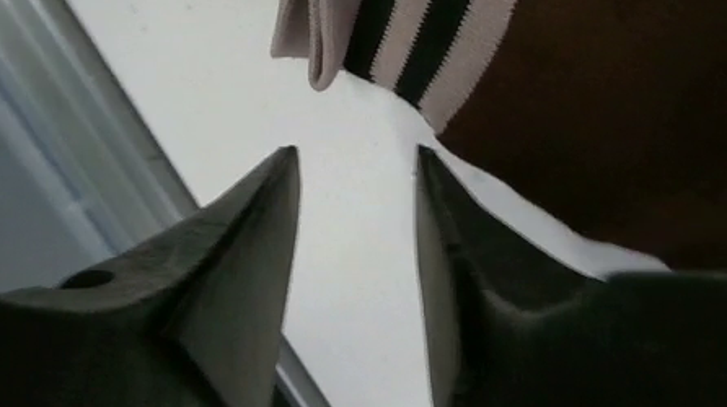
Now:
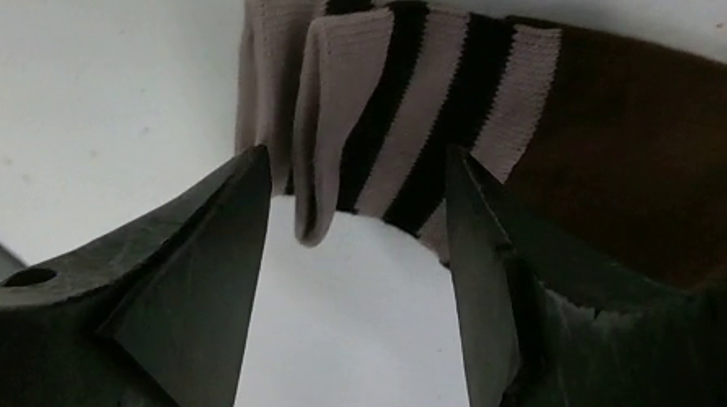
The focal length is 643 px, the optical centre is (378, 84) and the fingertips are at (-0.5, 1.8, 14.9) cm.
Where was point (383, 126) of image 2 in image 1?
out of view
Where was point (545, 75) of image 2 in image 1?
out of view
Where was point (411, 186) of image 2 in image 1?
[416, 53]
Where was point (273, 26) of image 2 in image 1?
out of view
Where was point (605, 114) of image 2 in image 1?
out of view
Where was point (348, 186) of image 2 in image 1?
[361, 45]
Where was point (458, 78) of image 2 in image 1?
out of view
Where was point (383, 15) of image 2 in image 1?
out of view
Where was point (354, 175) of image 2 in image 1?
[368, 34]
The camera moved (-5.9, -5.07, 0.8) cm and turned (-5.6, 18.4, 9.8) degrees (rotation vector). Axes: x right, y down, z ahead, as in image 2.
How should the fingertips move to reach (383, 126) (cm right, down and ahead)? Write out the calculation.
Same point in image 1: out of view, so can't triangulate
Depth by eye ≈ 15.8 cm
Right of the camera = (x − centre x) × depth / focal length = (383 − 378) × 15.8 / 643 = 0.1 cm
Down from the camera = (y − centre y) × depth / focal length = (126 − 84) × 15.8 / 643 = 1.0 cm
From the fingertips = (right, down, depth) − fingertips = (0.1, 1.0, 15.8) − (-0.5, 1.8, 14.9) = (0.6, -0.8, 0.9) cm
Would the fingertips close on that exact spot? maybe
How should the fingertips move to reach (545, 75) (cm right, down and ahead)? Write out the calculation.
Same point in image 1: out of view, so can't triangulate
Depth by eye ≈ 14.7 cm
Right of the camera = (x − centre x) × depth / focal length = (545 − 378) × 14.7 / 643 = 3.8 cm
Down from the camera = (y − centre y) × depth / focal length = (75 − 84) × 14.7 / 643 = -0.2 cm
From the fingertips = (right, down, depth) − fingertips = (3.8, -0.2, 14.7) − (-0.5, 1.8, 14.9) = (4.3, -2.0, -0.2) cm
Would the fingertips close on that exact spot? maybe
